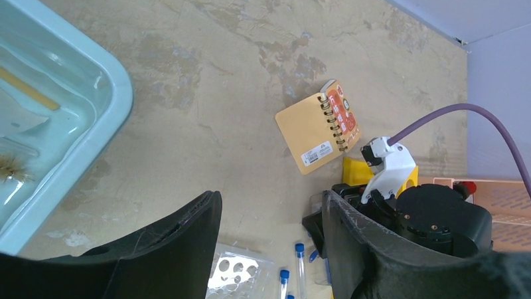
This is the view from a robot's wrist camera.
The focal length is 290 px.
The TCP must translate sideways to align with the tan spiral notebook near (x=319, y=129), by 0.059 metres right.
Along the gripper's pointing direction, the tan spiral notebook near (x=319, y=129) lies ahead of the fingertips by 0.233 metres.
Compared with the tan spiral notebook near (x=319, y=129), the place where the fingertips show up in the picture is lower.
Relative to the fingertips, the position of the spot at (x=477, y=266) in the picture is lower.
